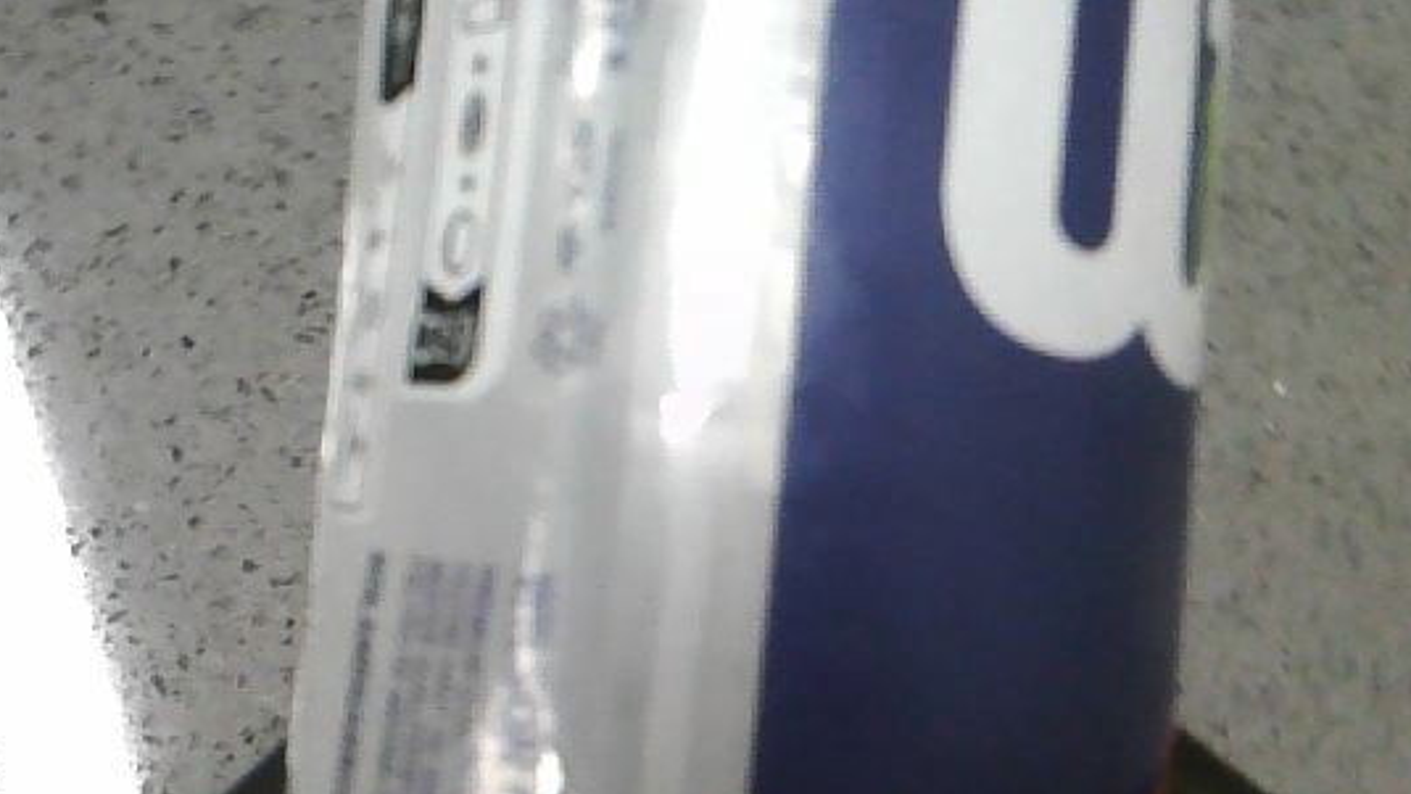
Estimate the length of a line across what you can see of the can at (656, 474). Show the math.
Physical size ≈ 5.4 cm
Edges: (326, 447), (1182, 519)
Size in the image = sqrt((1182 - 326)^2 + (519 - 447)^2) = 859 px
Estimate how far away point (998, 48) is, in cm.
7.3
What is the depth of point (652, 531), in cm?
6.8
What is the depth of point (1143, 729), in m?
0.083
